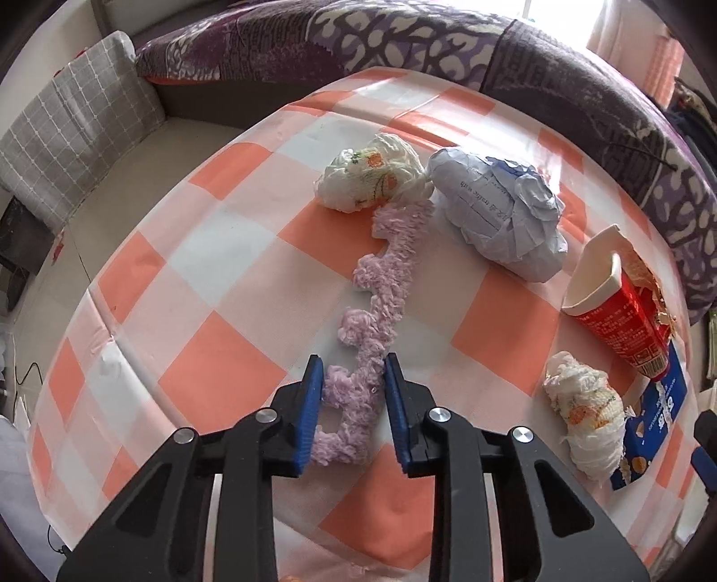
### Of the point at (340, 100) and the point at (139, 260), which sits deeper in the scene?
The point at (340, 100).

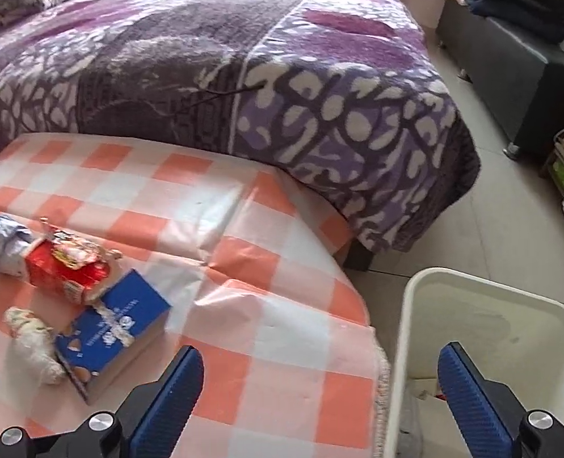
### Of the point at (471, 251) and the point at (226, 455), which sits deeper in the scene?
The point at (471, 251).

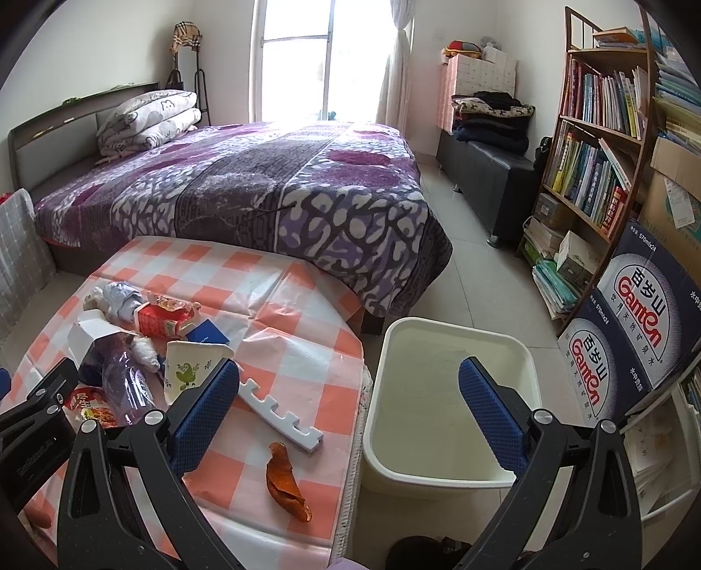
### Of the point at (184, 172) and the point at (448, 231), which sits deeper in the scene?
The point at (448, 231).

